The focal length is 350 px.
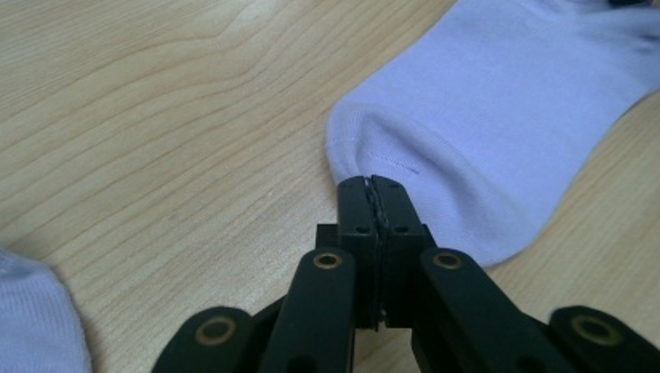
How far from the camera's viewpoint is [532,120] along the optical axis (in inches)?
5.27

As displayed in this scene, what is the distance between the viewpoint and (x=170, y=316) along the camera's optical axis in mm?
102

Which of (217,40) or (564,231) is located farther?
(217,40)

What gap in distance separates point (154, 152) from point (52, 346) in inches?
2.52

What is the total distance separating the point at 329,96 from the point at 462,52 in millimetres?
61

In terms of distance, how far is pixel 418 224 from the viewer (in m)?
0.076

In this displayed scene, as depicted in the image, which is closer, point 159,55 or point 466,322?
point 466,322

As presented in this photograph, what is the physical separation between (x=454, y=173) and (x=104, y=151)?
119 mm

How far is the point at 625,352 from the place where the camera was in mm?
50

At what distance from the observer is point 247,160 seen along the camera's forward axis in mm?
124

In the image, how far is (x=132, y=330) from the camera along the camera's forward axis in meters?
0.100

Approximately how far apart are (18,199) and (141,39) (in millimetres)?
76

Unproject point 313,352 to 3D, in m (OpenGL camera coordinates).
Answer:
(-0.002, -0.023, -0.048)

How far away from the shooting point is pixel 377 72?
0.142 metres

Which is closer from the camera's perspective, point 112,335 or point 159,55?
point 112,335

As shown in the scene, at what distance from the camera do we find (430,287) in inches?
2.52

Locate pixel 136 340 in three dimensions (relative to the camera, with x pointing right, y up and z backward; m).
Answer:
(-0.055, -0.044, -0.099)

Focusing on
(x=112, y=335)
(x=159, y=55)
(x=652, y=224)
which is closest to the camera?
(x=112, y=335)

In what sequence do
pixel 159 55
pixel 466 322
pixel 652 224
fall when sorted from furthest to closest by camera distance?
1. pixel 159 55
2. pixel 652 224
3. pixel 466 322

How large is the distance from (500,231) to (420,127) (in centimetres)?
4.3

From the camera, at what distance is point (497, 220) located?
0.370 feet

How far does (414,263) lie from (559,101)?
0.111m

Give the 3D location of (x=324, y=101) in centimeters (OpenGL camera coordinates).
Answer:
(-0.2, 3.3, -13.6)
